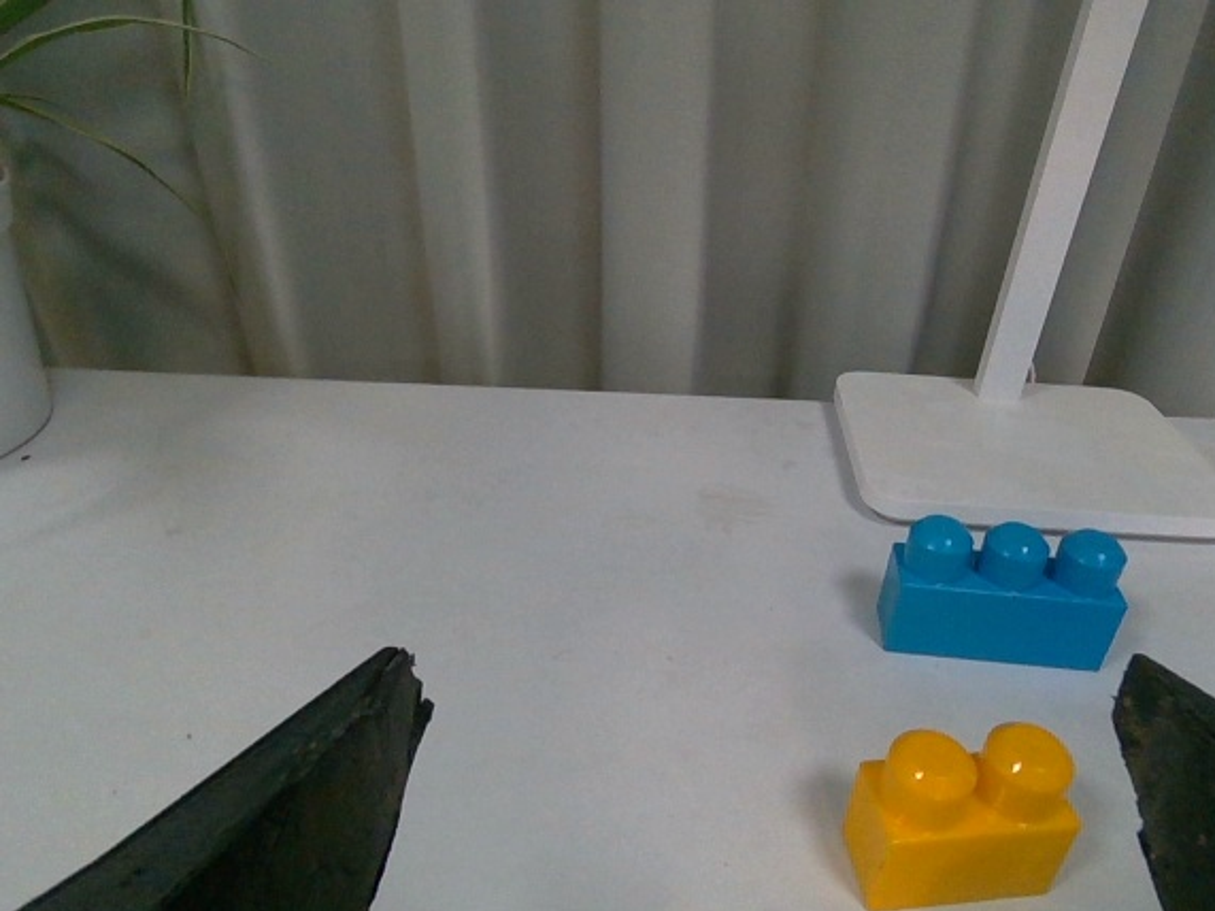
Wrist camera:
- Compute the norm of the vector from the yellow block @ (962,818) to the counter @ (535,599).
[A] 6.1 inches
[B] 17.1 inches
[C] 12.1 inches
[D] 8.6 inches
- [D]
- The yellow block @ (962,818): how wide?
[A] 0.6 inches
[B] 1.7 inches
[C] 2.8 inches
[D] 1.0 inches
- [C]
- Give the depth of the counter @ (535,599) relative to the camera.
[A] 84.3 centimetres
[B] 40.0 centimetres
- [B]
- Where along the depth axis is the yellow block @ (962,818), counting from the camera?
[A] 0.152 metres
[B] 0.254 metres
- [B]
